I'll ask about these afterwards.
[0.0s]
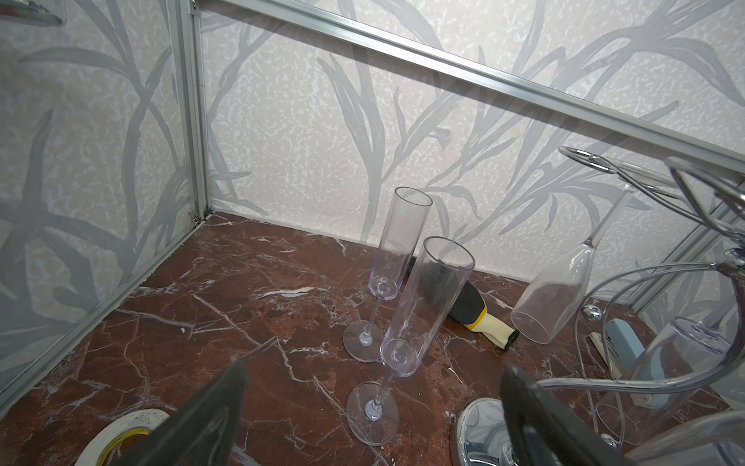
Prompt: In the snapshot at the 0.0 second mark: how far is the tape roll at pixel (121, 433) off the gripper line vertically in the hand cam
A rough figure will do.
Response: Down by 0.20 m.

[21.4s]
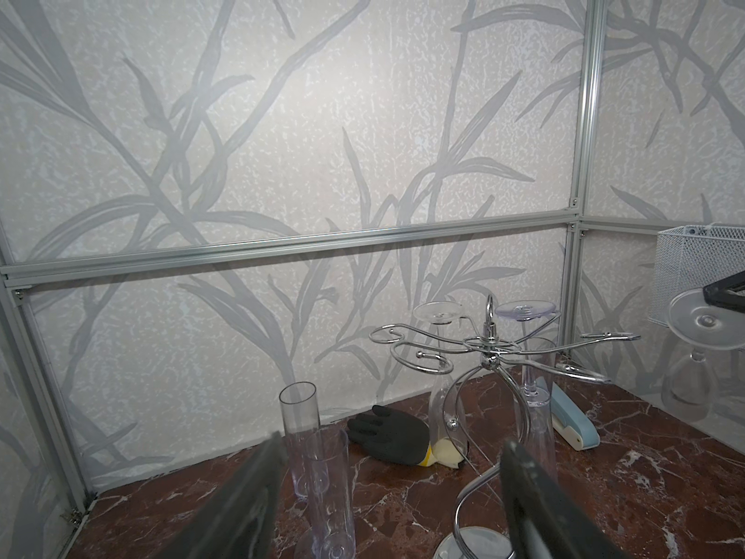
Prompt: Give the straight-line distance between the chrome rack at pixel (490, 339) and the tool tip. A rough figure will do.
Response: Roughly 0.24 m.

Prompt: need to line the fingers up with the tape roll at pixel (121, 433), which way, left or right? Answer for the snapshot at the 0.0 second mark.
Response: Left.

